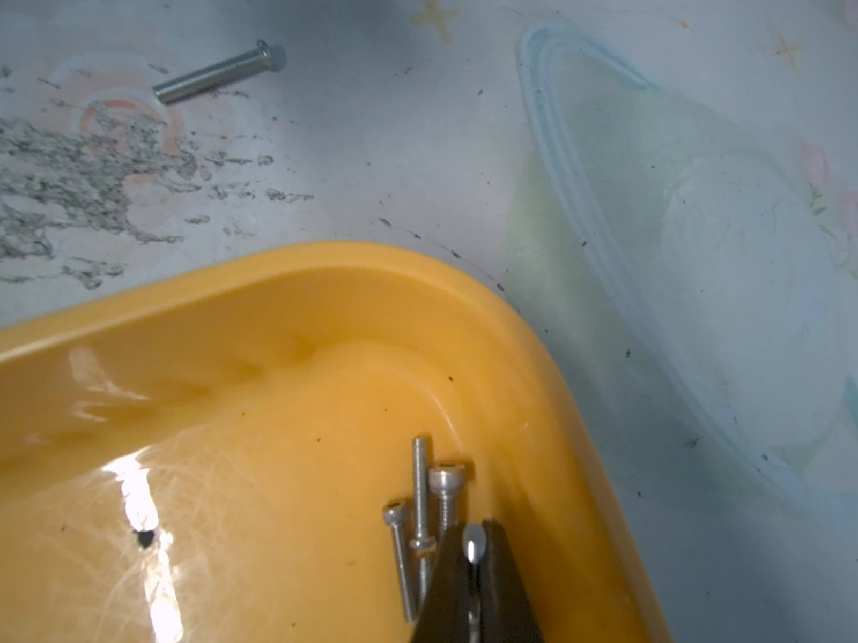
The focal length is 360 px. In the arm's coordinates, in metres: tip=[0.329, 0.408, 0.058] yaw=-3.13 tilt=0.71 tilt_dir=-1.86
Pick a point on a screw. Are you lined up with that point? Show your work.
Screw: at (474, 543)
Going straight down, the gripper lands at: (444, 509)
Offset right in the picture ≈ 0.000 m
Offset up in the picture ≈ 0.002 m
Picture right, in the arm's axes = (cos(yaw), sin(yaw)) = (cos(-3.13), sin(-3.13)) = (-1.000, -0.012)
Picture up, in the arm's axes = (-sin(yaw), cos(yaw)) = (0.012, -1.000)
Move = offset right × picture right + offset up × picture up = 0.000 × (-1.000, -0.012) + 0.002 × (0.012, -1.000) = (0.000, -0.002) m
New position = tip + move = (0.329, 0.408) + (0.000, -0.002) = (0.329, 0.406) m
Distance to move = √(0.000² + (-0.002)²) = 0.002 m
Lined up (within 0.02 m)? 0.002 < 0.02, so yes
